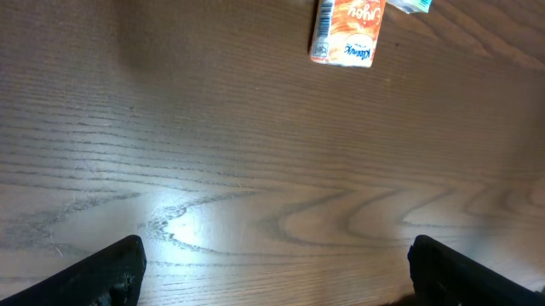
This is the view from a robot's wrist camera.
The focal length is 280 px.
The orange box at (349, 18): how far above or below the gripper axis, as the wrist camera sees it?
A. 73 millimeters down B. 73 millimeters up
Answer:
B
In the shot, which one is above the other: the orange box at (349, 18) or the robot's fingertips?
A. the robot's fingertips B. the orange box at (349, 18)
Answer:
B
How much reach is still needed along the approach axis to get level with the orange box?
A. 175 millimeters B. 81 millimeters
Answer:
A
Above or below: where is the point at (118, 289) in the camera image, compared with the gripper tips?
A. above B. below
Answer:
B
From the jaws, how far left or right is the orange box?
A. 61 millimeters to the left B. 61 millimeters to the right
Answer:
B
